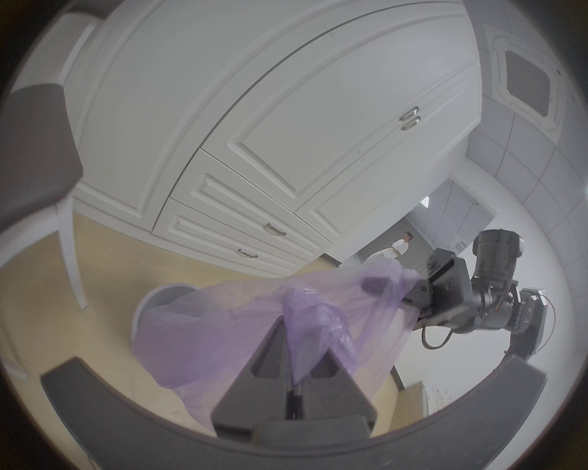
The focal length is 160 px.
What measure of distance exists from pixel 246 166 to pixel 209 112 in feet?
0.577

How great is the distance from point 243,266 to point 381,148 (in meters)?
0.823

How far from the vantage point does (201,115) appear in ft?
0.933

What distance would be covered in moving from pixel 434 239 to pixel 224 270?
6.433m

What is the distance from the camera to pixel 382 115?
1.342 feet

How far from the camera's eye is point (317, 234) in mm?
782

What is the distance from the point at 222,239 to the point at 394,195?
2.886 ft

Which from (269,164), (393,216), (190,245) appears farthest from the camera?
(393,216)

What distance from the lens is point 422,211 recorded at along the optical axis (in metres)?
4.242

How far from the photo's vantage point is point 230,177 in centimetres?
43.2

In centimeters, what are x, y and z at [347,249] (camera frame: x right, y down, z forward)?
(79.9, 21.0, 228.7)

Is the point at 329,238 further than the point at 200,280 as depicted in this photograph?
Yes

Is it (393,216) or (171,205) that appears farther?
(393,216)

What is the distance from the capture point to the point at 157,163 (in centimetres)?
31.9

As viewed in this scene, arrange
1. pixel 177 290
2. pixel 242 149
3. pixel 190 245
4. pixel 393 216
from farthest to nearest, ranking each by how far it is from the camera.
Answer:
1. pixel 393 216
2. pixel 190 245
3. pixel 242 149
4. pixel 177 290

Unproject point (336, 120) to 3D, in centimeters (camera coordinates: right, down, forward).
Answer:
(12.5, -34.0, 39.7)

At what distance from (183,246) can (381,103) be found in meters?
0.887

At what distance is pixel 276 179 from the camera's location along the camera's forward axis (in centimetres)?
49.6

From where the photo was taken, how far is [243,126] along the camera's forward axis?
342 mm

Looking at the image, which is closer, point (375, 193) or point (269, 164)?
point (269, 164)

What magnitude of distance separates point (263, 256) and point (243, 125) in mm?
576

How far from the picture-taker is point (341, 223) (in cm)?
78.6

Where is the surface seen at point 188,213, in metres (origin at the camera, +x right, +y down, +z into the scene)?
(-0.349, -0.073, 0.465)
